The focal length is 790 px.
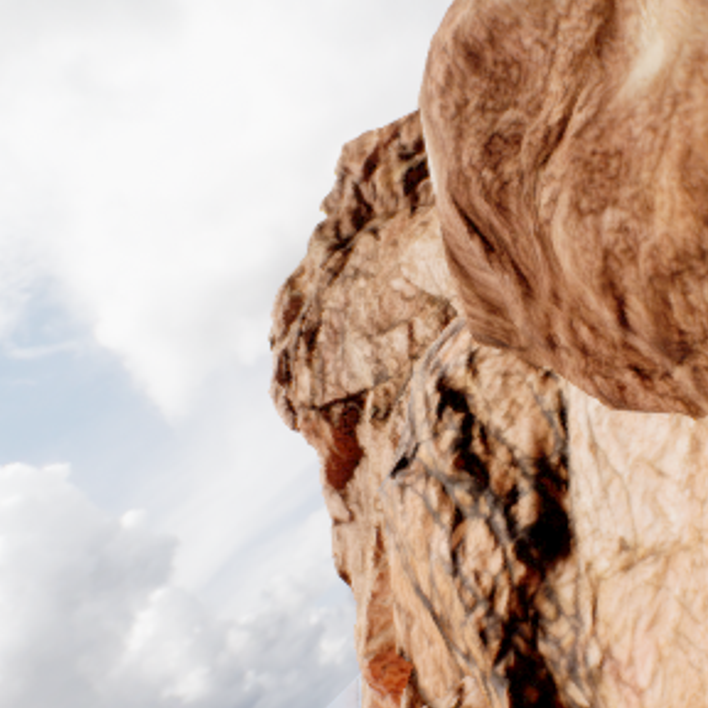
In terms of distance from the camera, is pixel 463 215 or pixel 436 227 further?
pixel 436 227

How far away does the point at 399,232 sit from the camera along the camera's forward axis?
33.4 meters

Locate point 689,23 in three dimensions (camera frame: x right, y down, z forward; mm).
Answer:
(3709, -3619, 8312)

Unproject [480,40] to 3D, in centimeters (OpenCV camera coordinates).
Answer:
(209, -494, 1253)

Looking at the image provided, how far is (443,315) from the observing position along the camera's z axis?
97.1 ft

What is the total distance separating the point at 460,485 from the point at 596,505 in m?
3.27

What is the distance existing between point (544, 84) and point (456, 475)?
740 centimetres

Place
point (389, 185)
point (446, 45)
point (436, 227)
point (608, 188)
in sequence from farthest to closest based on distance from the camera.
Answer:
point (389, 185)
point (436, 227)
point (446, 45)
point (608, 188)

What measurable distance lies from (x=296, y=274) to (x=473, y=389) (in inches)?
1013

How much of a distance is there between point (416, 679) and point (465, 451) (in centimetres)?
652

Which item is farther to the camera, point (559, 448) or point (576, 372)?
point (559, 448)

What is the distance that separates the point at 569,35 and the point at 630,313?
161 inches

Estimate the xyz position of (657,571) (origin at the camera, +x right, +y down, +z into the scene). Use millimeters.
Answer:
(4380, 3129, 10598)

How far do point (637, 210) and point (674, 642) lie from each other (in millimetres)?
5642

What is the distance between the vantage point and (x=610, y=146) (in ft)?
32.6

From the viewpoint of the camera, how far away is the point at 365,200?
40.6 meters

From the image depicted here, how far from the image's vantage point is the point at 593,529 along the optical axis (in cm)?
1234

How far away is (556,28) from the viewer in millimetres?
11181

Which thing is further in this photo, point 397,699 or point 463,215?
point 397,699

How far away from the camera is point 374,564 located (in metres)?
28.9

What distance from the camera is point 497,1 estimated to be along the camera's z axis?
11944 mm

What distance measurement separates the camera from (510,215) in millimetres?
12523

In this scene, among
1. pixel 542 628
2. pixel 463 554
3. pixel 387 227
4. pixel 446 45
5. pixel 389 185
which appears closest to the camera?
pixel 542 628
